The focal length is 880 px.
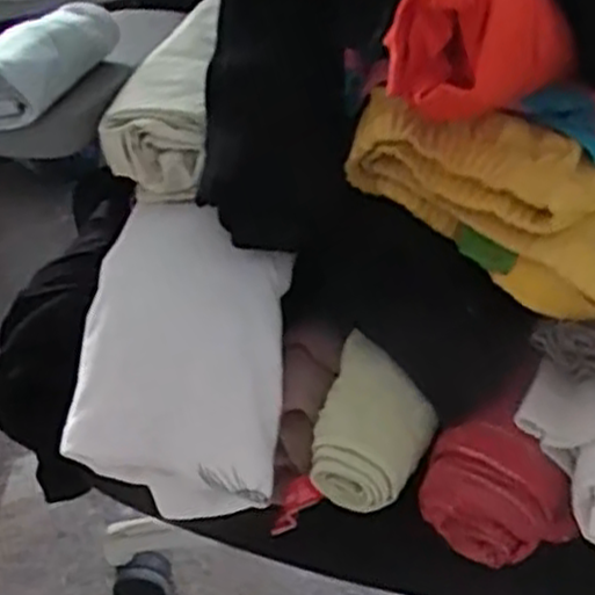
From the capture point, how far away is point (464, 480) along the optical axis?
18.40 inches

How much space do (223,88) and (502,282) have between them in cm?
20.1

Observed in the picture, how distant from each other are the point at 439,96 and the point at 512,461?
198mm

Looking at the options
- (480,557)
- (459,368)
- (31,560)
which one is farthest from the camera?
(31,560)

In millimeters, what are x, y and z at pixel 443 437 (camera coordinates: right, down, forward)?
(82, 79, 497)

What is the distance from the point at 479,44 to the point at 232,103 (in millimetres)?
155

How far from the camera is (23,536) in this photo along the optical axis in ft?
3.475

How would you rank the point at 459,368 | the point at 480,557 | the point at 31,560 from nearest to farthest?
the point at 480,557
the point at 459,368
the point at 31,560

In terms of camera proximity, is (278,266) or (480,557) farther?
(278,266)

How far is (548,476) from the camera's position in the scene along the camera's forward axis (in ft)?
1.567

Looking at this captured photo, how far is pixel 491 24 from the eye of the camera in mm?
432

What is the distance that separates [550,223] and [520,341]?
0.076m

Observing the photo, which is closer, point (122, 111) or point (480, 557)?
point (480, 557)

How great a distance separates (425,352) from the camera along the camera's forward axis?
20.53 inches

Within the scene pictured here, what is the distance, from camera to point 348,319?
0.532 metres

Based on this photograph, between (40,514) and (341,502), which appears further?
(40,514)

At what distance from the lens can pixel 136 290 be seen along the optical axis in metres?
0.513

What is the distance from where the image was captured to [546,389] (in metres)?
0.538

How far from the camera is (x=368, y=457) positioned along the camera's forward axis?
479 millimetres

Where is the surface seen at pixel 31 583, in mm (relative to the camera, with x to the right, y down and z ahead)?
(-310, 334, 1015)

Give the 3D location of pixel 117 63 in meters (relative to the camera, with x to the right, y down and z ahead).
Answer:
(-0.134, -0.174, 0.654)

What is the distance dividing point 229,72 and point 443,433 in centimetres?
24.9

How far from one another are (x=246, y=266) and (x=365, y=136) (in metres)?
0.105
